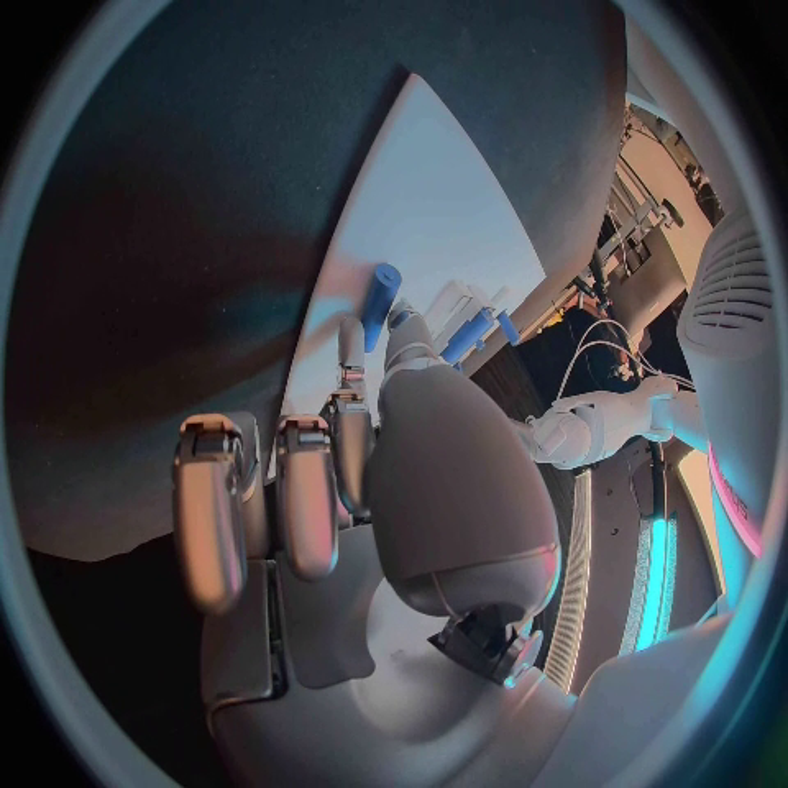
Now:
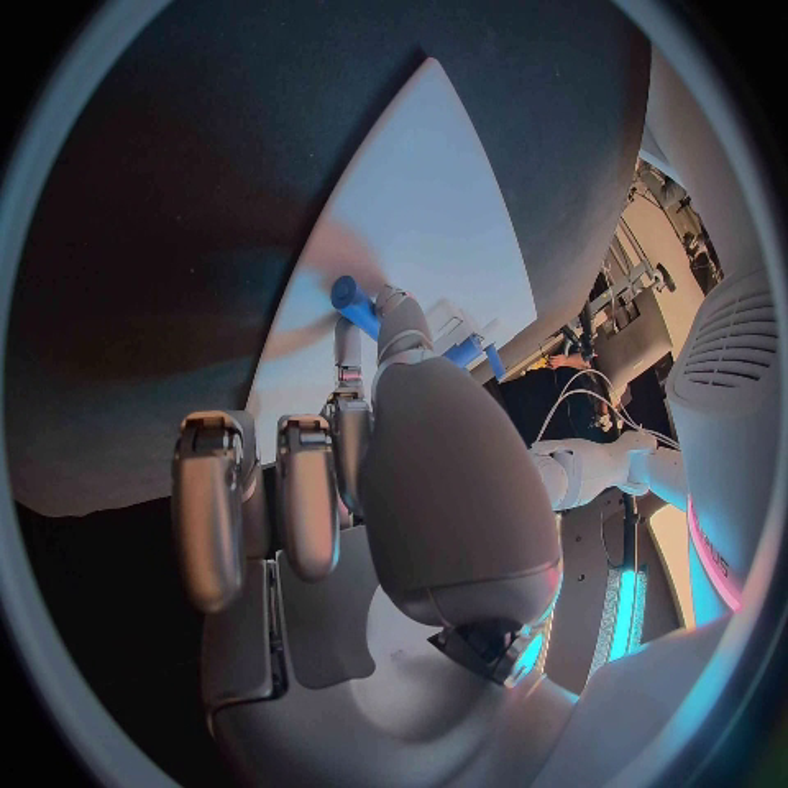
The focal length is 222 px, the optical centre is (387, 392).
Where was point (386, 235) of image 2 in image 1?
[392, 240]
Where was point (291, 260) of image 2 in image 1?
[310, 281]
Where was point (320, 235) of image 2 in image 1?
[334, 255]
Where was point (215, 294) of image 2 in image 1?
[245, 326]
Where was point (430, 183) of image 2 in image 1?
[427, 184]
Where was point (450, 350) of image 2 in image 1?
[462, 327]
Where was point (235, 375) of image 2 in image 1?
[268, 391]
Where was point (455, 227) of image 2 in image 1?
[454, 216]
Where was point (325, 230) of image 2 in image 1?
[338, 250]
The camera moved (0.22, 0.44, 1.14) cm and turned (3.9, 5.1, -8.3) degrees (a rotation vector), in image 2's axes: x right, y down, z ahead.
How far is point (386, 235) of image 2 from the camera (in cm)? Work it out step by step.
Same point in image 1: (392, 240)
Lens distortion: too large to triangulate
Depth by eye ≈ 8.8 cm
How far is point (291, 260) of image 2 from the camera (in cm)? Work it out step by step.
Same point in image 1: (310, 281)
Lens distortion: too large to triangulate
Depth by eye ≈ 8.0 cm
